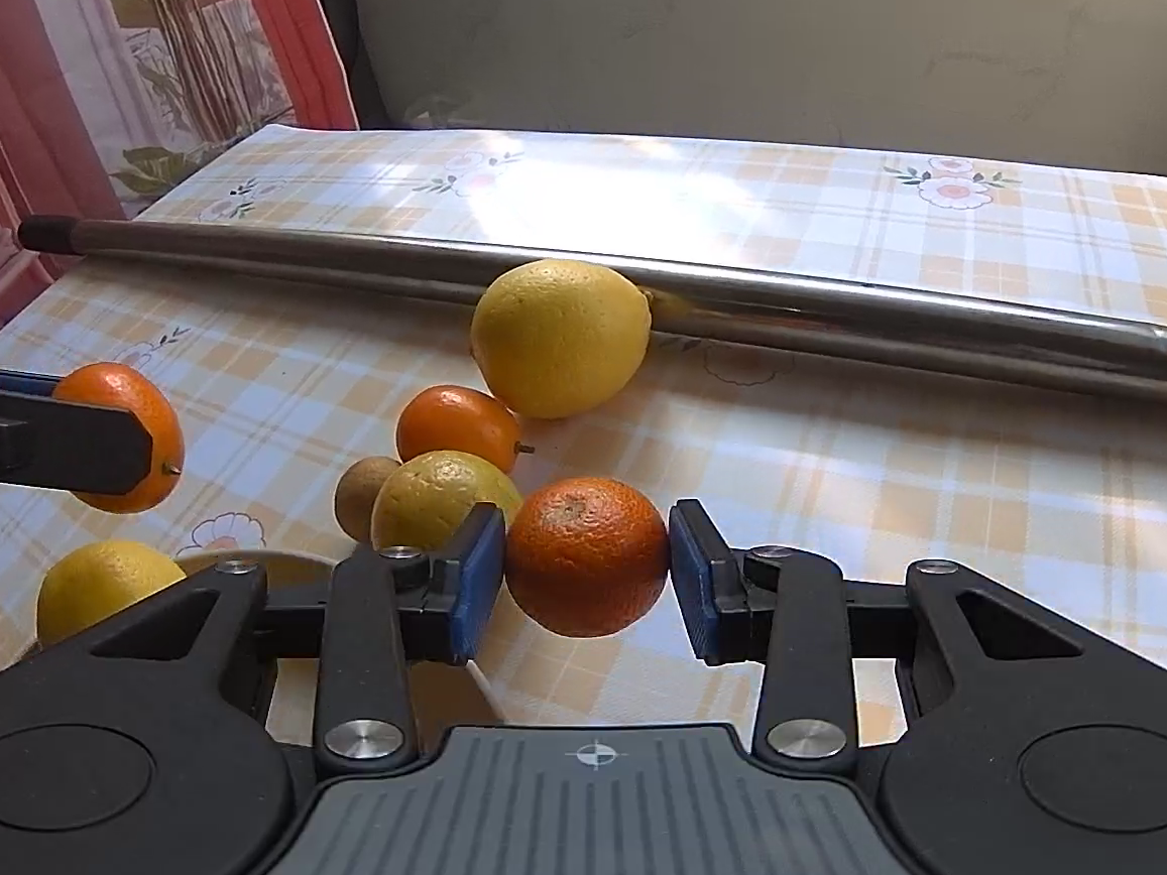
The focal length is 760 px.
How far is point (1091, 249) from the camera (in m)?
0.292
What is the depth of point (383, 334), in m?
0.338
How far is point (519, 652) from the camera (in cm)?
20.1
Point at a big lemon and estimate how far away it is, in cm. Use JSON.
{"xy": [557, 332], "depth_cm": 24.3}
